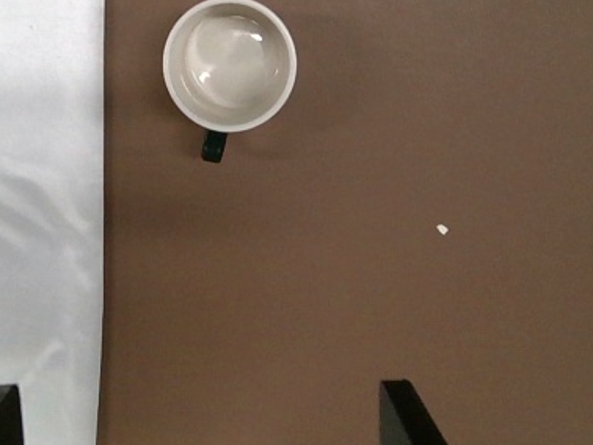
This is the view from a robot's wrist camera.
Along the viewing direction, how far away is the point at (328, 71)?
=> The point at (328, 71) is at a depth of 50.8 centimetres.
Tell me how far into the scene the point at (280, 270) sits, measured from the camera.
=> The point at (280, 270) has a depth from the camera of 56.1 centimetres.
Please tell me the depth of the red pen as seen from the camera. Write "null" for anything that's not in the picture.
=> null
